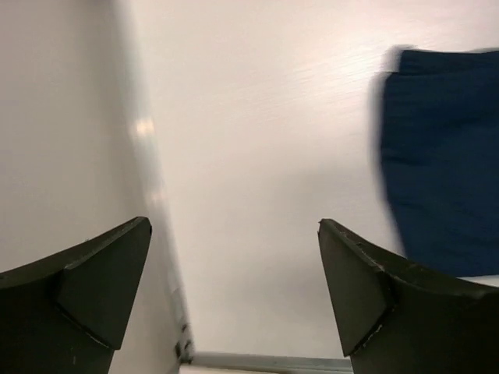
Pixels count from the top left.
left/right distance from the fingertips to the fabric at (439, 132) 21.7 centimetres to the right
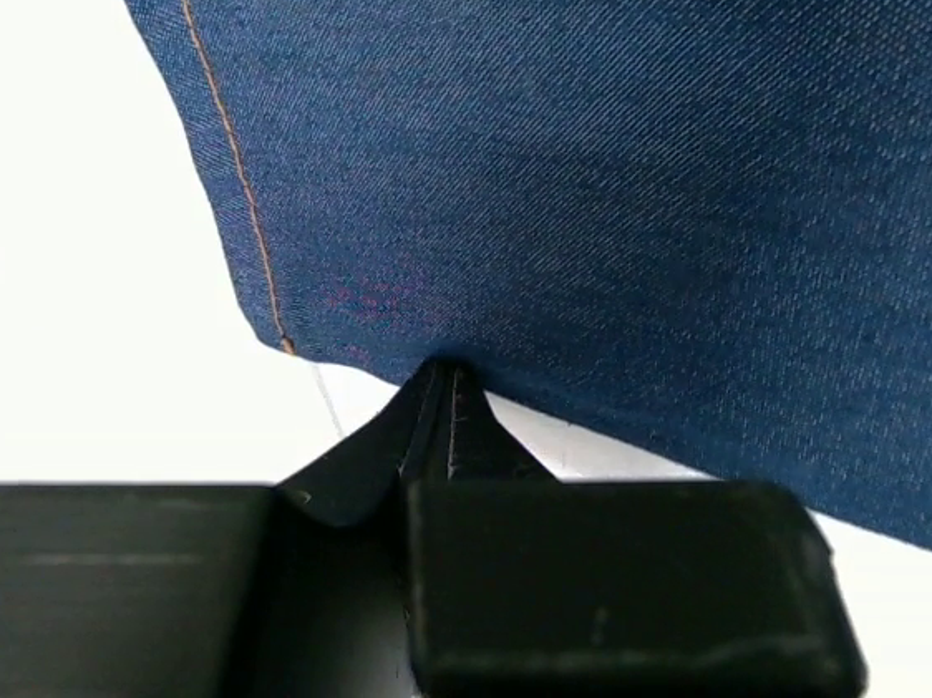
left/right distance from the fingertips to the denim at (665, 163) 3.4 centimetres to the right
